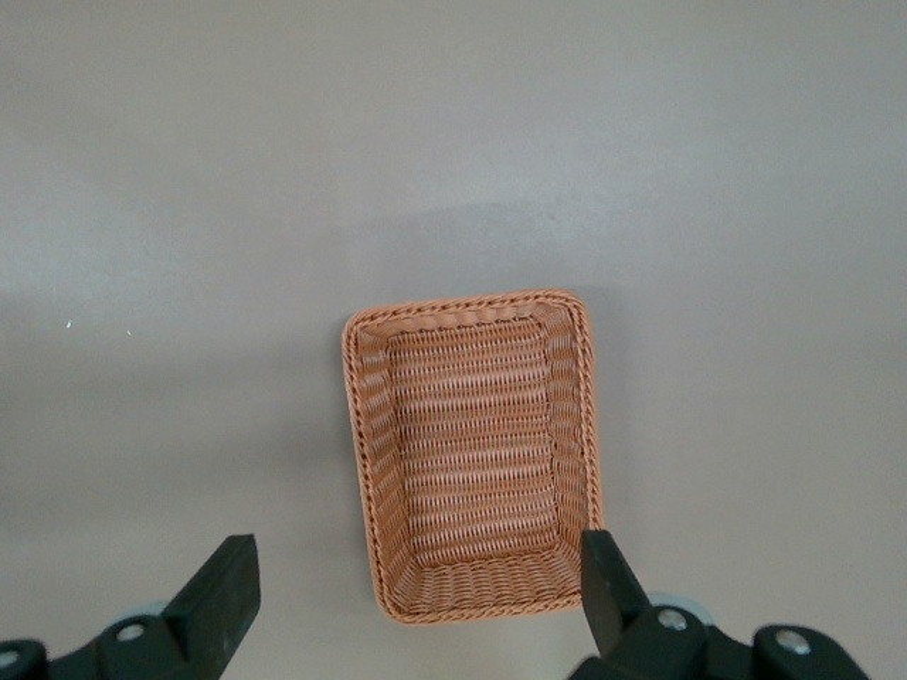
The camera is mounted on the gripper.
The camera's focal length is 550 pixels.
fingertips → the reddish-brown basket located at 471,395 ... 43.6 centimeters.
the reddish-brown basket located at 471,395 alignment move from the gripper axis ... Right by 3.0 centimeters, down by 4.9 centimeters.
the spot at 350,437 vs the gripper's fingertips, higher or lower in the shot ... Higher.
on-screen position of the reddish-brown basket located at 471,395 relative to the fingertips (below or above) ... Above.
